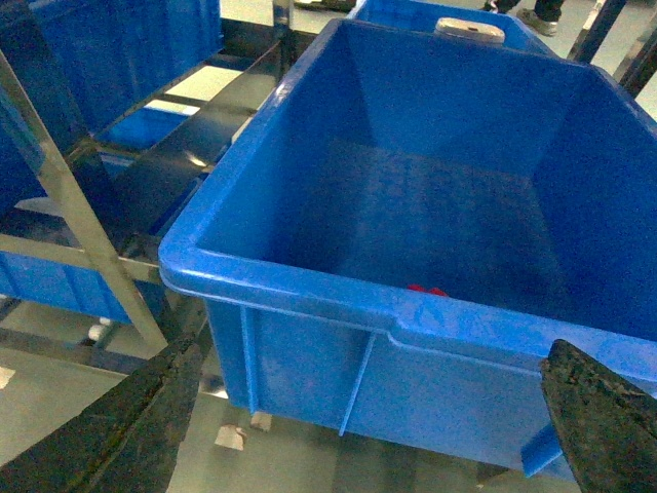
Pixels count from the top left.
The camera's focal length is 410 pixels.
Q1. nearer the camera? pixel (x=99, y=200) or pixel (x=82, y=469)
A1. pixel (x=82, y=469)

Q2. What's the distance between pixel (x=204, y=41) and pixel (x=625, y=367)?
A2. 0.942 m

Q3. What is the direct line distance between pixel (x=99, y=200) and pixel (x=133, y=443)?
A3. 0.367 m

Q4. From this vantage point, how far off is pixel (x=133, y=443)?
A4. 0.071 m

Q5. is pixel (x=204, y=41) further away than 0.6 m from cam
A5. yes

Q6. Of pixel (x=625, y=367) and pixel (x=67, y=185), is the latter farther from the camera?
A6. yes

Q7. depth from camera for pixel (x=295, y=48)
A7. 0.961 m

